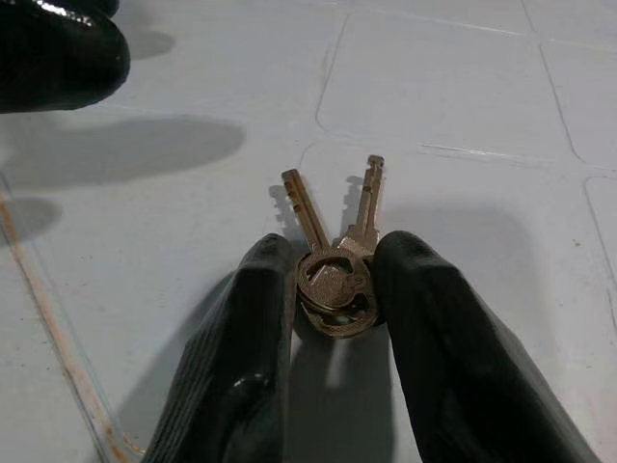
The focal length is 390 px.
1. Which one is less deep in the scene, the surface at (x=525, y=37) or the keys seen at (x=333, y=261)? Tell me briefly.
The keys seen at (x=333, y=261) is the nearer one.
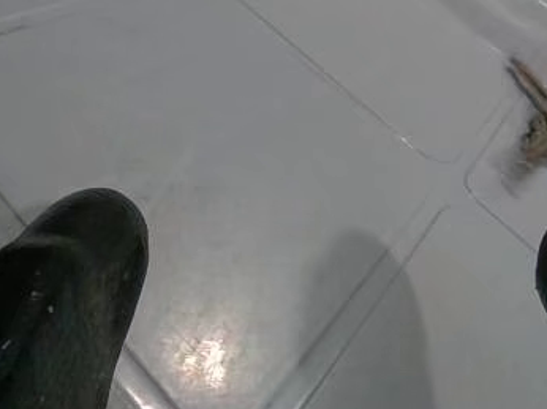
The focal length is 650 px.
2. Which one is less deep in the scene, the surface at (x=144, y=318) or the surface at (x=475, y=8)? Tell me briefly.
The surface at (x=144, y=318) is the nearer one.
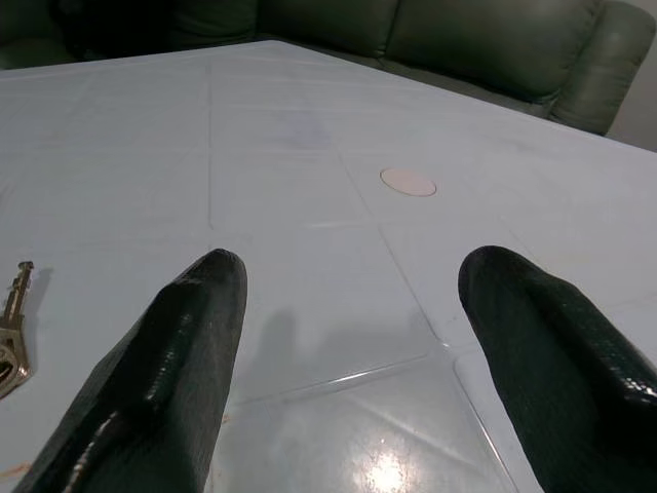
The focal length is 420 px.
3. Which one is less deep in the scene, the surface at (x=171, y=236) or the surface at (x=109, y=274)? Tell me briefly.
The surface at (x=109, y=274) is the nearer one.
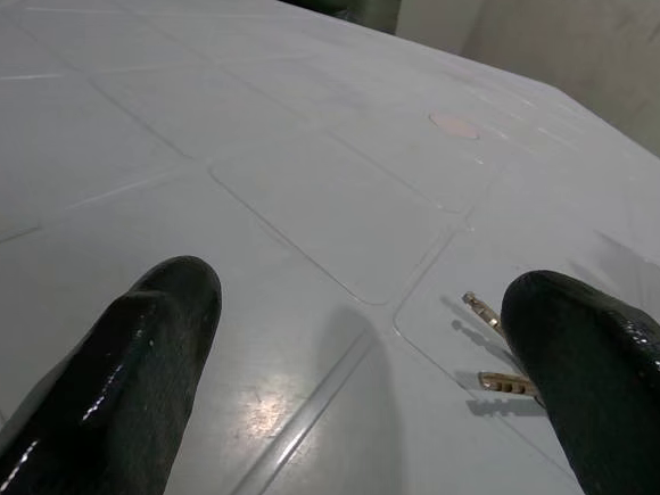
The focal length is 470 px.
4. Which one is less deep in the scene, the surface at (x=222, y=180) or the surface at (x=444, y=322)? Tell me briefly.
The surface at (x=444, y=322) is the nearer one.
